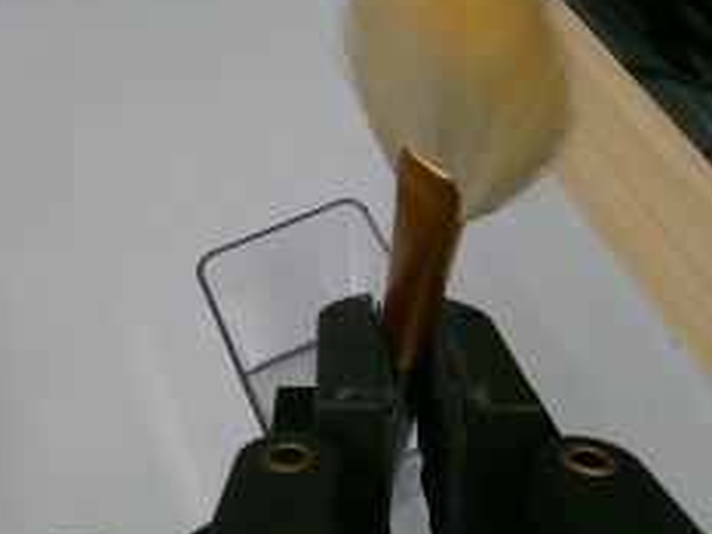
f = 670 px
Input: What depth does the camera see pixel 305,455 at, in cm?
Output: It's 7.0 cm away.
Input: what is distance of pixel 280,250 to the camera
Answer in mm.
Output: Approximately 229 mm.
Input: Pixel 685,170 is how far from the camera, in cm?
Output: I'd say 40.4 cm.
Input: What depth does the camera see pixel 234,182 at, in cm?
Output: 36.7 cm or so.
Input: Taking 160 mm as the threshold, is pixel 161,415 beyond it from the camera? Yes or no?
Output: Yes
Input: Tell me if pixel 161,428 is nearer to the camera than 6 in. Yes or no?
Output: No
